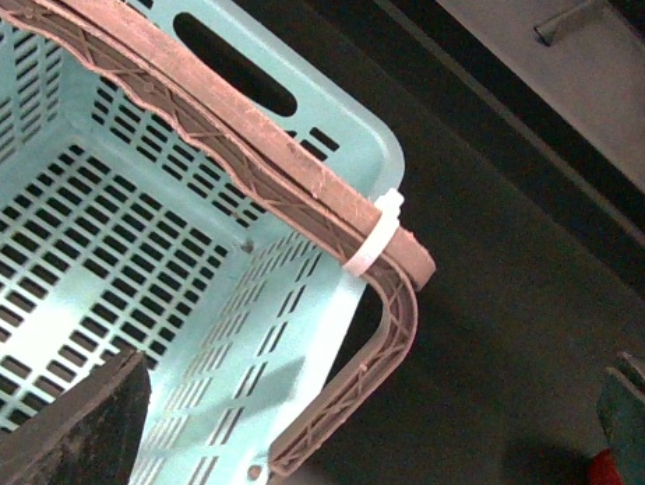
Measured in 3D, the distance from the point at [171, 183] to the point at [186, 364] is 15.6 centimeters.
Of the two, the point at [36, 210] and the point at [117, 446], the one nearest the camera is the point at [117, 446].
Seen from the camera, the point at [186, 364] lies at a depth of 43.5 centimeters.
